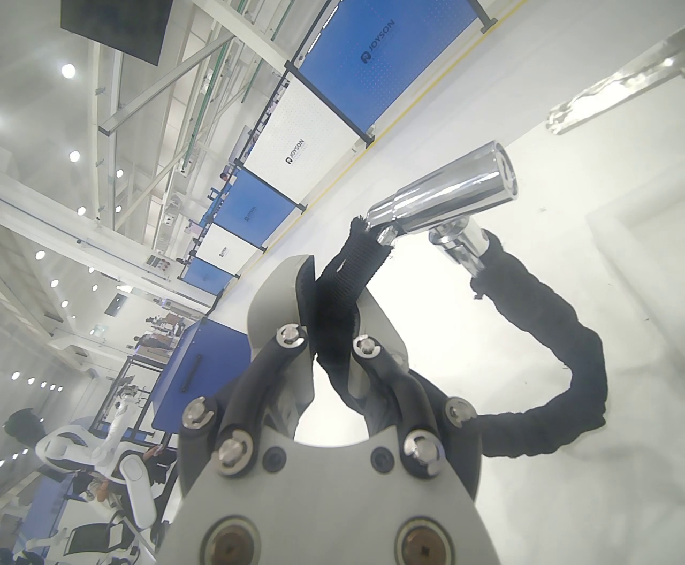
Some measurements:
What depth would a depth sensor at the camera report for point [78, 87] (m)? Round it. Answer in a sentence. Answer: From where the picture was taken, point [78, 87] is about 3.3 m away.
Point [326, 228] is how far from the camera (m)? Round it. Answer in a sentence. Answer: Point [326, 228] lies at roughly 2.9 m from the camera.
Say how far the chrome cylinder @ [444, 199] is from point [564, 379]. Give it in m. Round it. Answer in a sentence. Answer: The segment joining the chrome cylinder @ [444, 199] and point [564, 379] has a length of 0.3 m.
